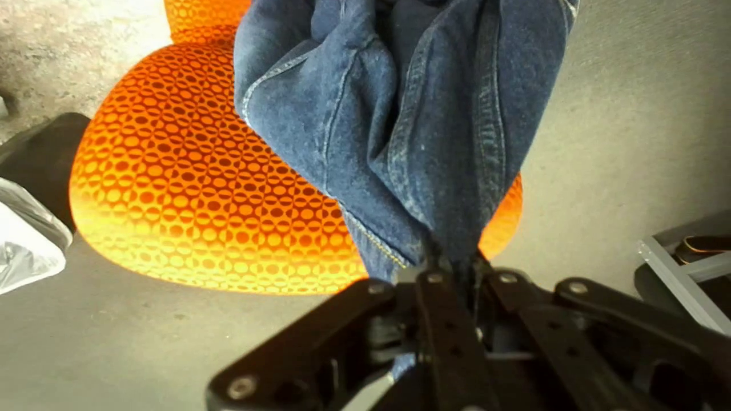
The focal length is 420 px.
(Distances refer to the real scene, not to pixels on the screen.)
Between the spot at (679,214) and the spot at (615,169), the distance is 0.49m.
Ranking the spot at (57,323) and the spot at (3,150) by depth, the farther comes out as the spot at (57,323).
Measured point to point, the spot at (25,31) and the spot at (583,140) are 1.83m apart.
